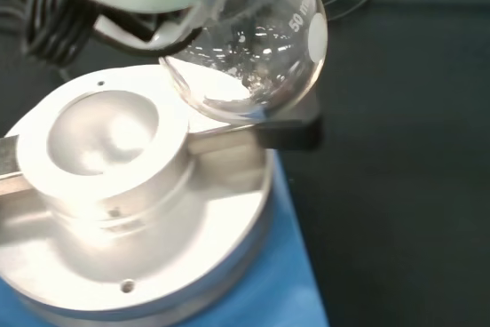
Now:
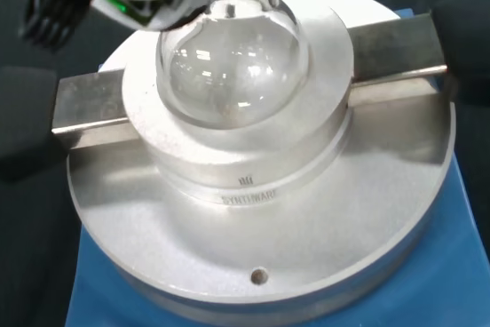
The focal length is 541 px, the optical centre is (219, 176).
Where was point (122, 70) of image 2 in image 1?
[17, 136]
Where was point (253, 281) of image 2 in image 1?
[123, 290]
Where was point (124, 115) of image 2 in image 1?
[19, 169]
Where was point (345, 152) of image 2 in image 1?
[194, 188]
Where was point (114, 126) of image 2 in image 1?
[11, 179]
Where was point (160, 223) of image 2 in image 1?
[51, 254]
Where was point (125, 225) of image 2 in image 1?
[22, 258]
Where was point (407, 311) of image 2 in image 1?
[248, 307]
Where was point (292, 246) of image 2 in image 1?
[154, 261]
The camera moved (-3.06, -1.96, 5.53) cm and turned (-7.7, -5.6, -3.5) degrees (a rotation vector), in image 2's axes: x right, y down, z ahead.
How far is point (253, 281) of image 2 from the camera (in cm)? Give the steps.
Match in image 1: (123, 290)
Lens distortion: small
With the camera's turn undone = (123, 290) rotated by (7.7, 5.6, 3.5) degrees = (174, 210)
Parallax in x = 174 - 253 = -79 px
Pixels from centre = 174 - 219 = -45 px
Depth = (focal length × move right - pixels from centre × move ahead) / parallax = (541 × (-3.06) - (-45) × 5.53) / (-79) = (-1655.46 - (-248.85)) / (-79) = -1406.61 / (-79) = 17.8 cm
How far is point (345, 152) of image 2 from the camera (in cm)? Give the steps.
Match in image 1: (194, 188)
Lens distortion: small
With the camera's turn undone = (194, 188) rotated by (7.7, 5.6, 3.5) degrees = (249, 115)
Parallax in x = 249 - 345 = -96 px
Pixels from centre = 249 - 219 = 30 px
Depth = (focal length × move right - pixels from centre × move ahead) / parallax = (541 × (-3.06) - 30 × 5.53) / (-96) = (-1655.46 - 165.9) / (-96) = -1821.36 / (-96) = 19.0 cm
